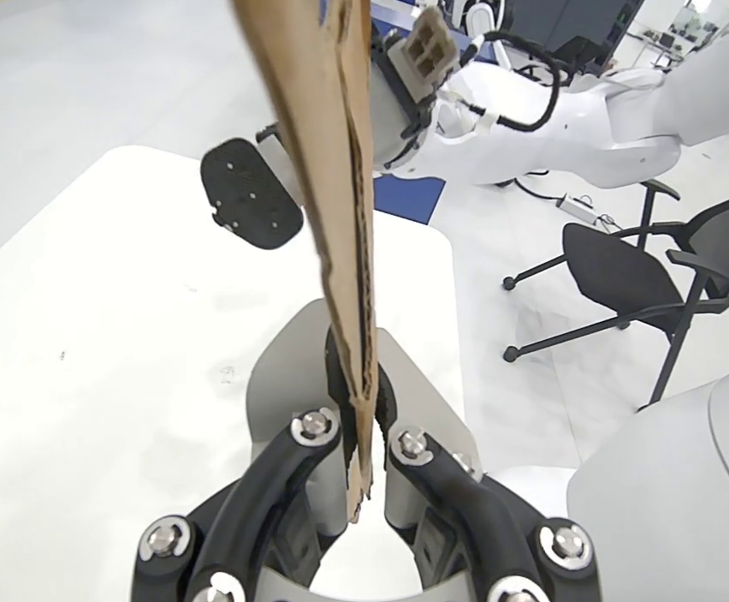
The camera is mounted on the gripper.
At what distance from the camera does pixel (453,514) appear, in mm? Answer in a sentence. The range from the camera to pixel (453,514) is 72 millimetres.
How far away does pixel (683,479) sit from the point where this was shot, in mm? Answer in a sentence. The depth of pixel (683,479) is 309 millimetres.
Tell me the distance from the camera to pixel (652,87). Measure in mm. Answer in a sentence. Along the camera's viewing axis, pixel (652,87) is 387 millimetres out.
Pixel (56,599) is how far from the camera, in mm? Answer in a sentence. The scene depth at pixel (56,599) is 269 millimetres.
As seen in the photo, which lies farther from the camera: pixel (208,146) or pixel (114,258)? Answer in a sentence. Checking pixel (208,146) against pixel (114,258), the farther from the camera turns out to be pixel (208,146).
does pixel (627,362) exceed 3600 millimetres in distance from the camera
Reply YES or NO. NO
How far is pixel (114,258) to pixel (683,479), in mm? Tell me briefly. Straight-line distance, pixel (114,258) to pixel (683,479): 646 millimetres.
